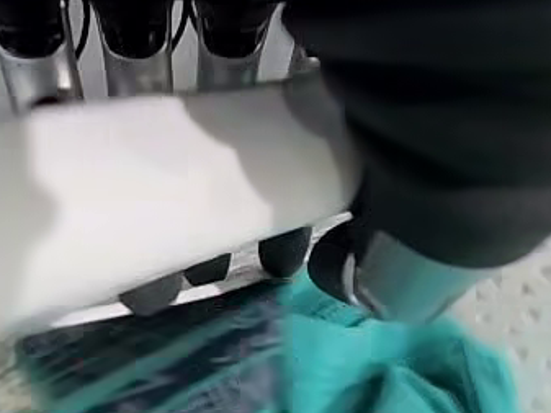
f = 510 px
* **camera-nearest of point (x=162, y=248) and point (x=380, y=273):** Point (x=162, y=248)
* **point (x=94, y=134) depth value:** 7.5 centimetres
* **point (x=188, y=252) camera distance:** 8.3 centimetres
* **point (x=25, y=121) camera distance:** 7.3 centimetres
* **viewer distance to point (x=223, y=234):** 8.5 centimetres
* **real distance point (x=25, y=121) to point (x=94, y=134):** 1.0 centimetres
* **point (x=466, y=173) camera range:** 7.4 centimetres
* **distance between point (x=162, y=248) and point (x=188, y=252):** 0.5 centimetres
